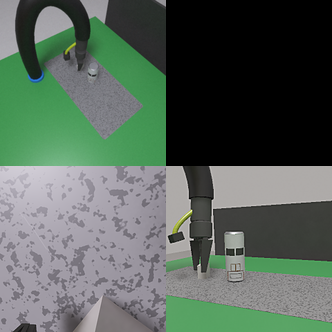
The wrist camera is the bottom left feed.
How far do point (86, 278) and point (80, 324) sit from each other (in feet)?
0.067

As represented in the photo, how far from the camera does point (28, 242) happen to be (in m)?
0.117

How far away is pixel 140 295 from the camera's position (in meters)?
0.115

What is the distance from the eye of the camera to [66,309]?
0.401 feet

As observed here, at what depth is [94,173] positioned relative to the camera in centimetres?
10.6

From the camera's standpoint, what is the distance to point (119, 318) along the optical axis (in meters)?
0.108

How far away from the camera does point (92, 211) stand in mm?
110

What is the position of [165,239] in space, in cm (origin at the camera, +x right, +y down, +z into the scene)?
(3.3, -0.4, 10.8)

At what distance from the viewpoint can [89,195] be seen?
108 mm

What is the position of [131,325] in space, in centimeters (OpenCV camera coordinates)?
(2.0, 3.1, 11.0)

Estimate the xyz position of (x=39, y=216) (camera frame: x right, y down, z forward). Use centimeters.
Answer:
(-1.8, -1.4, 11.4)

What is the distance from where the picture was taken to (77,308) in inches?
4.77

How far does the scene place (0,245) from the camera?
0.120m
